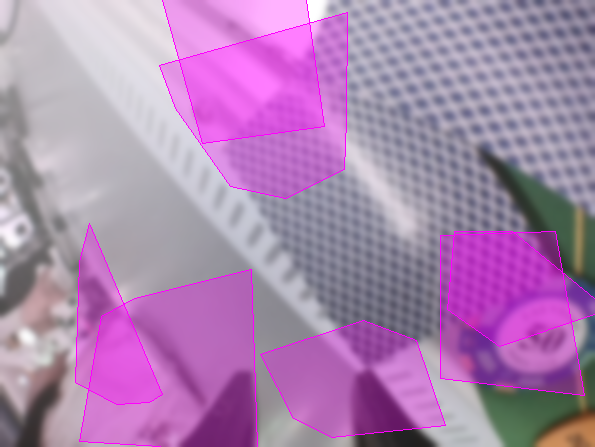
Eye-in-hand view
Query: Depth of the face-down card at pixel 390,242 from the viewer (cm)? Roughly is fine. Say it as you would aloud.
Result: eight centimetres
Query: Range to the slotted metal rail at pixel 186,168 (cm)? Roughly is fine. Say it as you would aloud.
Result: fourteen centimetres
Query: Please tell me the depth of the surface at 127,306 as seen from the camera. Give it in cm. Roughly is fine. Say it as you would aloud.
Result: forty centimetres
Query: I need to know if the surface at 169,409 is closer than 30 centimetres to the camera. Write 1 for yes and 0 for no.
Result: 0
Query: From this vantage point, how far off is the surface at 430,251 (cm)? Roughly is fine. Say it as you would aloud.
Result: eight centimetres
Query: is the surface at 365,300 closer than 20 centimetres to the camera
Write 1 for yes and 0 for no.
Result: 1
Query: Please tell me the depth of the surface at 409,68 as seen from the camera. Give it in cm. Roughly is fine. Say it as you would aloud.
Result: six centimetres
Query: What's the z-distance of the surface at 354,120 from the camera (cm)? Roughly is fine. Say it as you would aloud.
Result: eight centimetres
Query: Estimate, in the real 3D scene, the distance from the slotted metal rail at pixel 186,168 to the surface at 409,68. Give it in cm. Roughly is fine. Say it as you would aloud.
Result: eleven centimetres
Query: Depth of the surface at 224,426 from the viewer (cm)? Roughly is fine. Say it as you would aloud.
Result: six centimetres
